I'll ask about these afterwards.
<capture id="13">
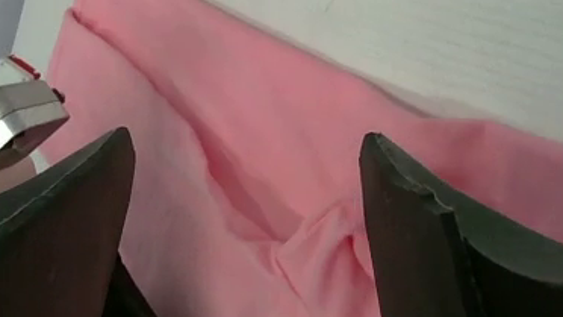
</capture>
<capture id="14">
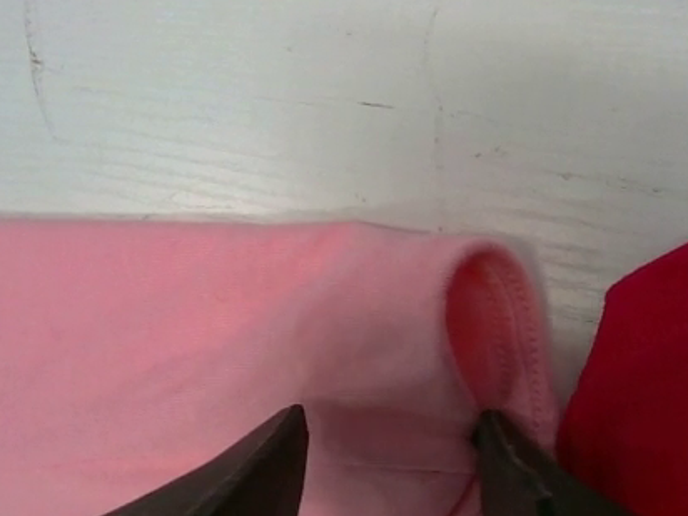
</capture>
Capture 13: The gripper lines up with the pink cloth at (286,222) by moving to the right.
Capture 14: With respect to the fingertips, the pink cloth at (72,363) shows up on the left side of the frame.
